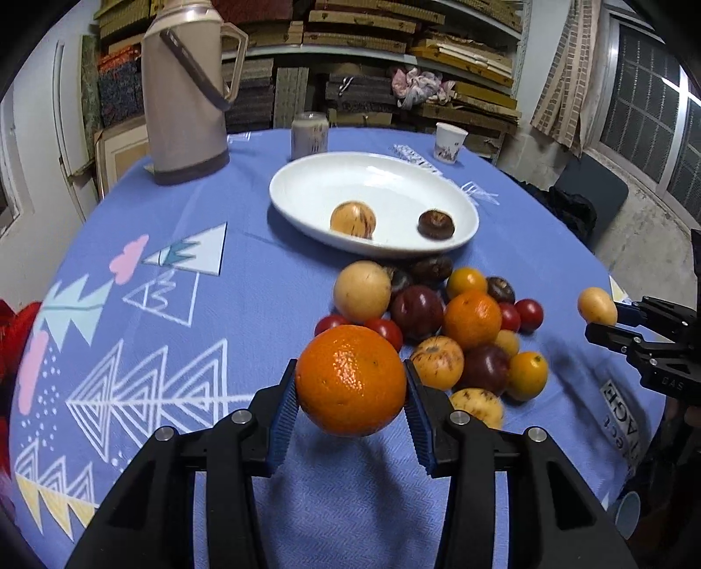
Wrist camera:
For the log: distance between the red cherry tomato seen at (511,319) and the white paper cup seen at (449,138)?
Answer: 46.1 centimetres.
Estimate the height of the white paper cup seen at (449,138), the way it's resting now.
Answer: 7.9 centimetres.
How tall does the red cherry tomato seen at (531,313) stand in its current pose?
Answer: 2.5 centimetres.
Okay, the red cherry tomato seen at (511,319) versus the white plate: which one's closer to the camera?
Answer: The red cherry tomato.
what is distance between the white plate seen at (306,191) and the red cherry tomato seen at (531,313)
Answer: 29.9 centimetres.
